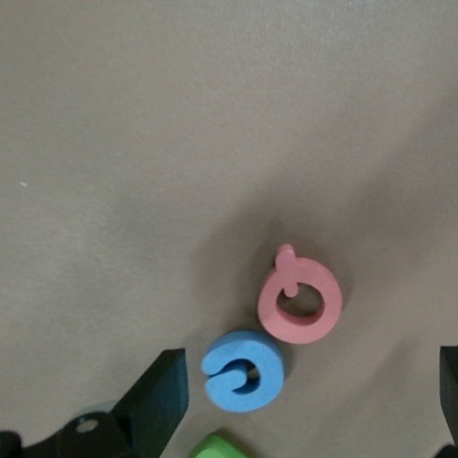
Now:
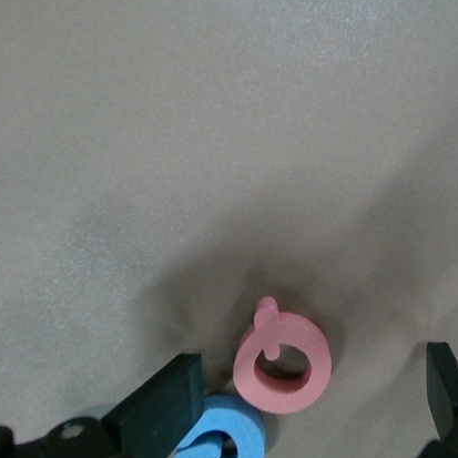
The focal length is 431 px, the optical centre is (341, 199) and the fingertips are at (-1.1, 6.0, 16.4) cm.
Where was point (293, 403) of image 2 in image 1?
[309, 334]
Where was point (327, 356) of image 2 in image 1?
[338, 294]
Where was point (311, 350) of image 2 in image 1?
[324, 288]
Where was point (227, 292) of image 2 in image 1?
[251, 241]
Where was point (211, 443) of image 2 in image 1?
[237, 370]
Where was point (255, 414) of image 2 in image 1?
[275, 344]
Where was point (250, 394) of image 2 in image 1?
[271, 326]
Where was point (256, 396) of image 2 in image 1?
[277, 328]
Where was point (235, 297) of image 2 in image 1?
[258, 245]
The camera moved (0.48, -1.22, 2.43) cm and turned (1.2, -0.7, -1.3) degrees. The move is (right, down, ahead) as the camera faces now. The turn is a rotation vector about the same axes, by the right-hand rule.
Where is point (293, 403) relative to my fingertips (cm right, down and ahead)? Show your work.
Match in image 1: (309, 334)
Lens distortion: small
With the camera's turn undone = (309, 334) rotated by (-1.2, 0.7, 1.3) degrees = (311, 343)
Parallax in y = 343 - 403 = -60 px
Pixels from centre = 343 - 199 = 144 px
Depth = (focal length * move down - pixels from centre * move ahead) / parallax = (431 * (-1.22) - 144 * 2.43) / (-60) = (-525.82 - 349.92) / (-60) = -875.74 / (-60) = 14.6 cm
Right of the camera = (x - centre x) * depth / focal length = (293 - 341) * 14.6 / 431 = -1.6 cm
Down from the camera = (y - centre y) * depth / focal length = (403 - 199) * 14.6 / 431 = 6.9 cm
Offset = (right, down, depth) - fingertips = (-1.6, 6.9, 14.6) - (-1.1, 6.0, 16.4) = (-0.5, 0.9, -1.8) cm
Between the fingers? yes
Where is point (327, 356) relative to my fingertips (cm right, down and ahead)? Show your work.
Match in image 1: (338, 294)
Lens distortion: small
With the camera's turn undone = (338, 294) rotated by (-1.2, 0.7, 1.3) degrees = (341, 303)
Parallax in y = 303 - 356 = -53 px
Pixels from centre = 303 - 199 = 104 px
Depth = (focal length * move down - pixels from centre * move ahead) / parallax = (431 * (-1.22) - 104 * 2.43) / (-53) = (-525.82 - 252.72) / (-53) = -778.54 / (-53) = 14.7 cm
Right of the camera = (x - centre x) * depth / focal length = (327 - 341) * 14.7 / 431 = -0.5 cm
Down from the camera = (y - centre y) * depth / focal length = (356 - 199) * 14.7 / 431 = 5.4 cm
Offset = (right, down, depth) - fingertips = (-0.5, 5.4, 14.7) - (-1.1, 6.0, 16.4) = (0.6, -0.6, -1.7) cm
Between the fingers? yes
